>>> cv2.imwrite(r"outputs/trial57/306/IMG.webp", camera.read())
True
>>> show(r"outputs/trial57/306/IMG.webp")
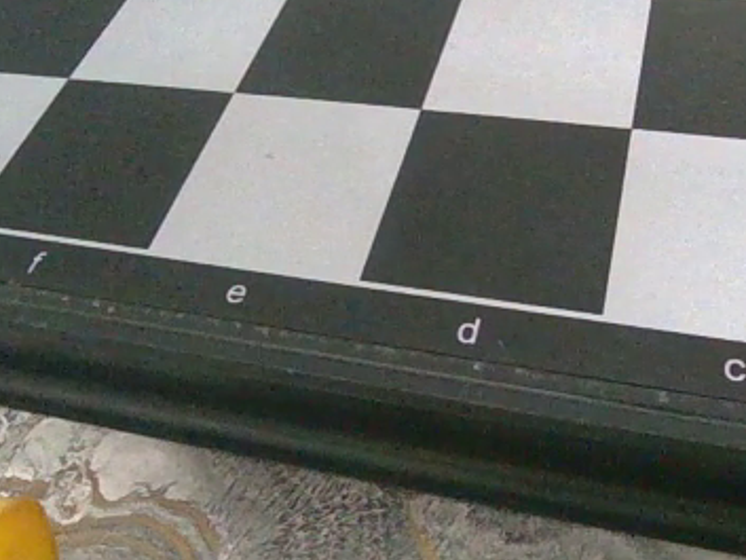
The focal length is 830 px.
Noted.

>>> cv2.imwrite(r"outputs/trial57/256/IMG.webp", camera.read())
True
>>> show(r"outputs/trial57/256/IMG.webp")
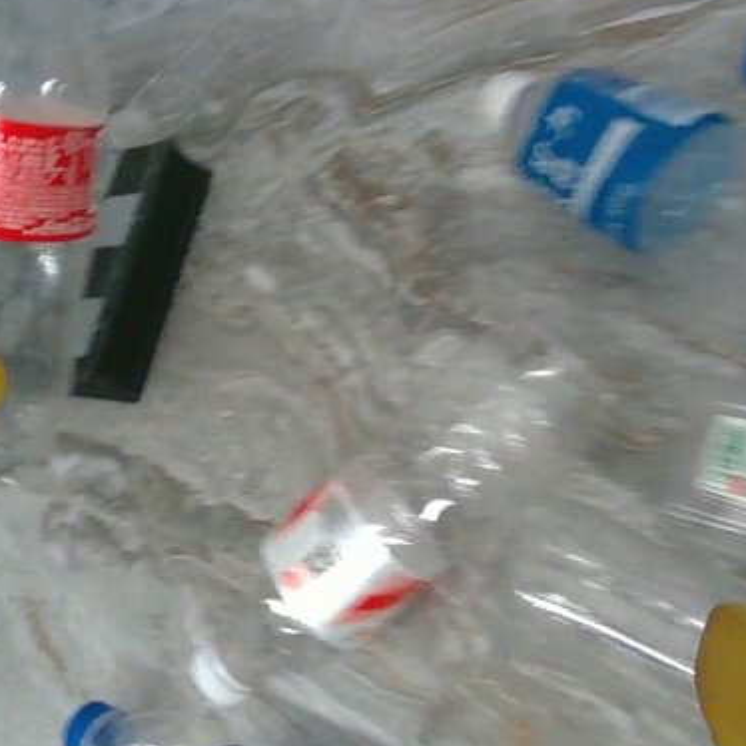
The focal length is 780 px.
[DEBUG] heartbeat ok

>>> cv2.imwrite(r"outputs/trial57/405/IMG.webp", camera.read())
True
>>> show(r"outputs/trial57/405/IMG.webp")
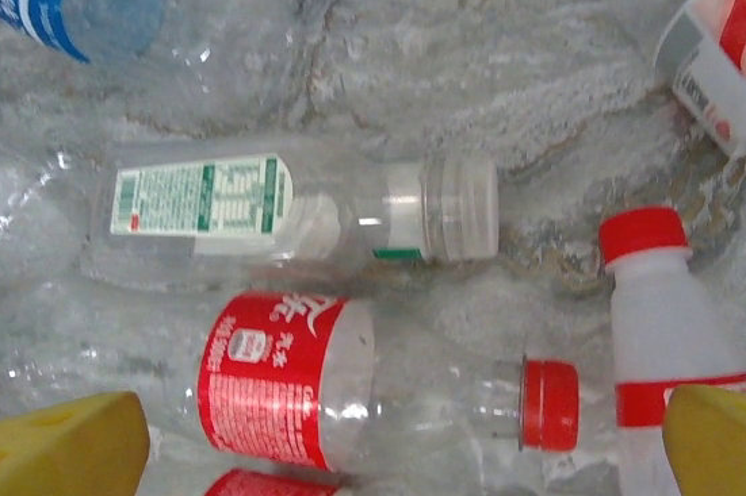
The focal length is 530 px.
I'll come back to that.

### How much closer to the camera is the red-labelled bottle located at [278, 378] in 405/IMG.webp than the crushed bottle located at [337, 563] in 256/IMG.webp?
0.141 meters.

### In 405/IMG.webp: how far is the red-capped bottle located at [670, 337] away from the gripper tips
0.120 meters.

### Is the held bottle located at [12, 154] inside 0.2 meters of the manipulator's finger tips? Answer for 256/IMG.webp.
No.

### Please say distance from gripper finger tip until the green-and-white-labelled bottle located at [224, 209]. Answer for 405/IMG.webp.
0.130 meters.

